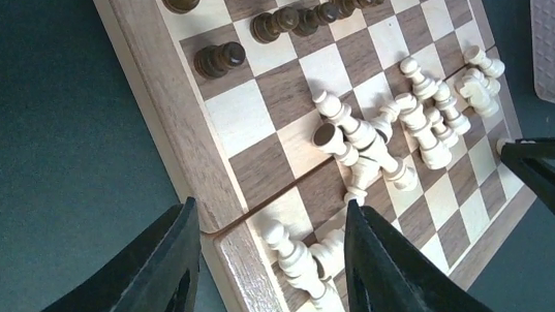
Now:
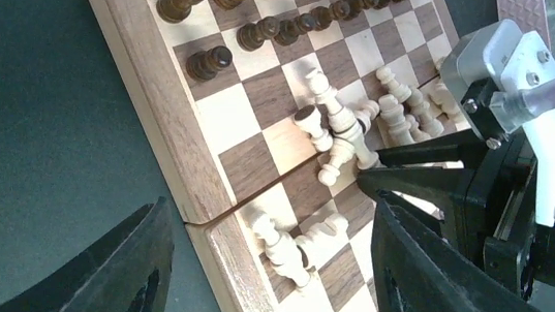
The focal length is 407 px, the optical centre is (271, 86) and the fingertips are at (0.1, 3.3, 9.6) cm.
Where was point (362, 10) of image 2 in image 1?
out of view
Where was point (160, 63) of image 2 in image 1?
[166, 59]
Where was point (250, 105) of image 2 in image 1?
[264, 104]
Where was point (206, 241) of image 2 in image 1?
[215, 251]
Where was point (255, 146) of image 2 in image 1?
[269, 148]
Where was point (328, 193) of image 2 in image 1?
[345, 196]
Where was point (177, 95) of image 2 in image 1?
[184, 95]
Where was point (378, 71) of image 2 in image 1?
[403, 63]
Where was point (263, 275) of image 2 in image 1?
[275, 286]
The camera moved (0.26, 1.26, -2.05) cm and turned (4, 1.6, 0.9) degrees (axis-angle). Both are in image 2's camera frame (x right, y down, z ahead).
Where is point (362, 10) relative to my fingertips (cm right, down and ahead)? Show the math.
In image 1: out of view, so can't triangulate
Depth by eye ≈ 29.6 cm
Right of the camera = (x - centre x) · depth / focal length = (362 - 271) · 29.6 / 407 = 6.6 cm
Down from the camera = (y - centre y) · depth / focal length = (10 - 86) · 29.6 / 407 = -5.5 cm
Offset = (right, down, depth) - fingertips = (6.6, -5.5, 29.6) - (0.1, 3.3, 9.6) = (6.5, -8.8, 20.0) cm
Between the fingers? no
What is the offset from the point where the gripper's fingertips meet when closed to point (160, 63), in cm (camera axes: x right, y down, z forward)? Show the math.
In image 1: (166, 59)
Lens distortion: small
Without the rotation = (166, 59) rotated by (-4, -1.6, -0.9) degrees = (154, 89)
Parallax in y = 89 - 63 = 26 px
Pixels from centre = 89 - 86 = 3 px
Depth = (focal length · move down - pixels from centre · move ahead) / parallax = (407 · 1.26 - 3 · (-2.05)) / 26 = (512.82 - (-6.15)) / 26 = 518.97 / 26 = 20.0 cm
Right of the camera = (x - centre x) · depth / focal length = (160 - 271) · 20.0 / 407 = -5.5 cm
Down from the camera = (y - centre y) · depth / focal length = (63 - 86) · 20.0 / 407 = -1.1 cm
Offset = (right, down, depth) - fingertips = (-5.5, -1.1, 20.0) - (0.1, 3.3, 9.6) = (-5.6, -4.4, 10.4) cm
Between the fingers? no
